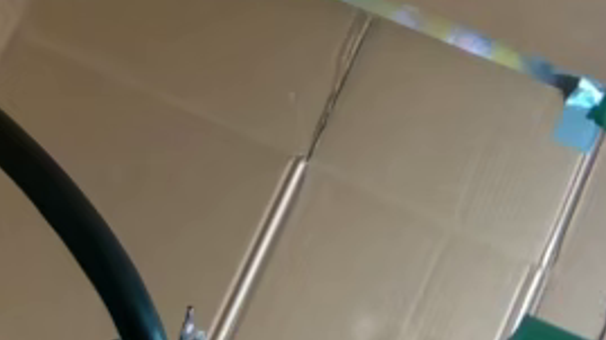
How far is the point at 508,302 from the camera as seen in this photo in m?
0.926

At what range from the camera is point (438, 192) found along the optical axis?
94.2 cm

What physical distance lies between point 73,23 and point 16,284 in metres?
0.365

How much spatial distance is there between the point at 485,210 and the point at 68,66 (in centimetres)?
56.9

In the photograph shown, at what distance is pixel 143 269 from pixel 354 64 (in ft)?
1.244

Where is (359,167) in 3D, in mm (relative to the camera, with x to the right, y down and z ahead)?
(66, -4, 947)

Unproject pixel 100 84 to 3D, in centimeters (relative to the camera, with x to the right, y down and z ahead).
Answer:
(-27.6, -11.6, 96.4)

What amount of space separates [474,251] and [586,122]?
0.207 meters

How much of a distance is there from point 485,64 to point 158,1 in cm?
43.2

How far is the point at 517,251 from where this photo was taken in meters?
0.934

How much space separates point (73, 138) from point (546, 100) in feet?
1.975

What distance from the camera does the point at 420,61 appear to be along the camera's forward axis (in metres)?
0.963

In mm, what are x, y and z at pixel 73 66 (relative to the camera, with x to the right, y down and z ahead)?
(-316, -142, 968)

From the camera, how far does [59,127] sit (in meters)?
0.956

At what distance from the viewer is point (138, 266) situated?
0.931 m

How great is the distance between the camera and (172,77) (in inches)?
37.95

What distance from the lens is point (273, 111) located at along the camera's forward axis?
957mm

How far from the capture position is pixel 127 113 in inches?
37.71
